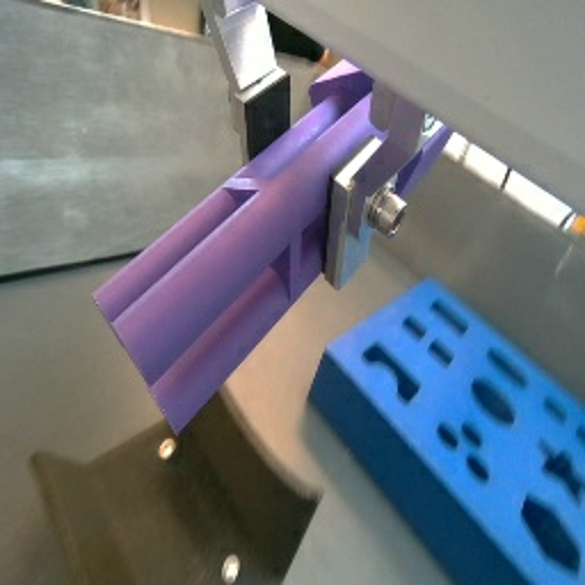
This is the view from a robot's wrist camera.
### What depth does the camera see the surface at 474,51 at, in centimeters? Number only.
6.3

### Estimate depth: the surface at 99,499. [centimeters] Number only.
21.9

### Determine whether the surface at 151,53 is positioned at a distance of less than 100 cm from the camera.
Yes

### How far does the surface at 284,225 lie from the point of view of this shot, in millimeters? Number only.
107

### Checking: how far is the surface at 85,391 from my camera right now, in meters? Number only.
0.272

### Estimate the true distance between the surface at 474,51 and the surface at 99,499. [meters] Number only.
0.251

